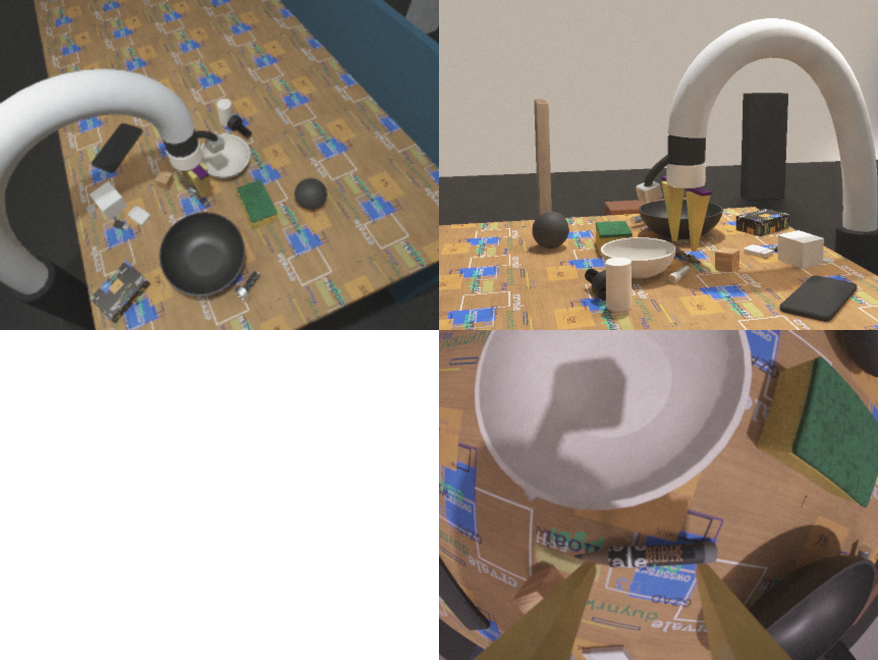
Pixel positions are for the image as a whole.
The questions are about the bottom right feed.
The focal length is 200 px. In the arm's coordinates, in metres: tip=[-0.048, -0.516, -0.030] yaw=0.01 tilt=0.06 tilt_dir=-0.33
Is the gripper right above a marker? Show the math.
Marker: pixel (654, 555)
Where the gripper would land: (645, 557)
Offset right in the image ≈ 0.005 m
Offset up in the image ≈ 0.001 m
Image right, in the arm's axes = (cos(yaw), sin(yaw)) = (cos(0.01), sin(0.01)) = (1.000, 0.010)
Image up, in the arm's axes = (-sin(yaw), cos(yaw)) = (-0.010, 1.000)
Move = offset right × image right + offset up × image up = 0.005 × (1.000, 0.010) + 0.001 × (-0.010, 1.000) = (0.005, 0.001) m
Goal = tip + move = (-0.048, -0.516) + (0.005, 0.001) = (-0.043, -0.515) m
Distance to move = √(0.005² + 0.001²) = 0.005 m
Lined up (within 0.02 m)? 0.005 < 0.02, so yes
